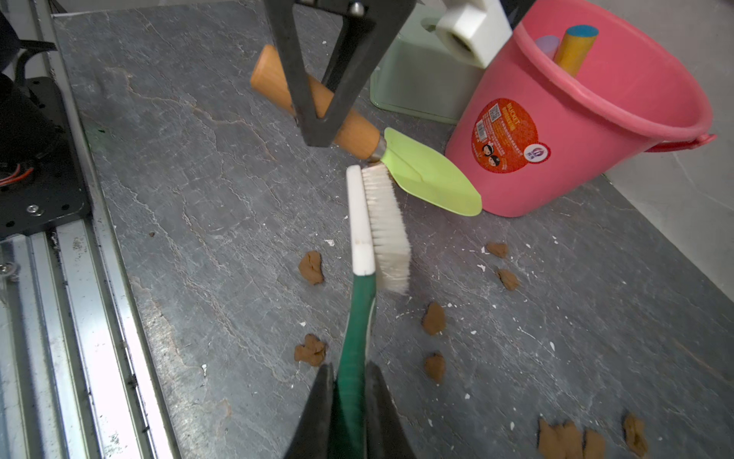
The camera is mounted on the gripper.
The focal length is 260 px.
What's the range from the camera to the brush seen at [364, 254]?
Depth: 11.1 cm.
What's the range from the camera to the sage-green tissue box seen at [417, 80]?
Depth: 38.6 cm.
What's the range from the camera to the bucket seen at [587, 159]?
Depth: 25.5 cm.
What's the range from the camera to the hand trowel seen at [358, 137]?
Depth: 16.0 cm.
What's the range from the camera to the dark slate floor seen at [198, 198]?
Depth: 29.3 cm.
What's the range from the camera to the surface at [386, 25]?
Depth: 11.5 cm.
